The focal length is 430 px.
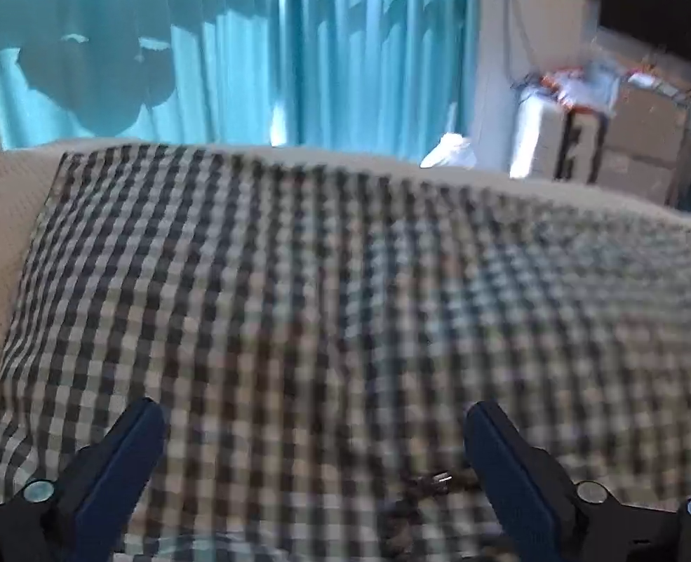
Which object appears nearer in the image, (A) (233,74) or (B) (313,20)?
(A) (233,74)

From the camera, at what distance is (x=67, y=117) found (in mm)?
719

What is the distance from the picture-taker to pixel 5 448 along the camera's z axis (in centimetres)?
19.4

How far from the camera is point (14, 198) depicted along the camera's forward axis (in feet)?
1.25

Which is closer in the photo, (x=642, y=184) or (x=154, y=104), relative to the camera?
(x=154, y=104)

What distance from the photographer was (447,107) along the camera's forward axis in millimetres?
1962

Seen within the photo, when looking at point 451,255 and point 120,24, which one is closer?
point 451,255

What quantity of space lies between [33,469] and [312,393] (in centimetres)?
18.1

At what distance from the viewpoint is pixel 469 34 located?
1697mm

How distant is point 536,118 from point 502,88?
1.245ft

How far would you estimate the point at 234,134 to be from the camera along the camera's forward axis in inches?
65.98

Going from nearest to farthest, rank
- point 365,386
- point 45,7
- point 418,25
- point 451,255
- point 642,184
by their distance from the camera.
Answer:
point 365,386 < point 451,255 < point 45,7 < point 642,184 < point 418,25

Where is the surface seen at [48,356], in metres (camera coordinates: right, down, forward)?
(-0.187, 0.048, 0.225)

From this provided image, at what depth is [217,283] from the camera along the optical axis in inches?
10.97

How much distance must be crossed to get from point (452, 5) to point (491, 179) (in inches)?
68.41

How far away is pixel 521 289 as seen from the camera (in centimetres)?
29.4

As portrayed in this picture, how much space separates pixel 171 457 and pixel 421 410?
15.0 cm

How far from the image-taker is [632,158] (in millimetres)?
1477

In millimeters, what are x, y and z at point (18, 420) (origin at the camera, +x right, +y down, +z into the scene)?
(-207, 90, 208)

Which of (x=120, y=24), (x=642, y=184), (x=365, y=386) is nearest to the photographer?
(x=365, y=386)

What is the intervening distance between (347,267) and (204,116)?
1092mm

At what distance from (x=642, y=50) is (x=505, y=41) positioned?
0.71 metres

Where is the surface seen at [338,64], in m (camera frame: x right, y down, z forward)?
(-0.019, -1.056, 1.937)
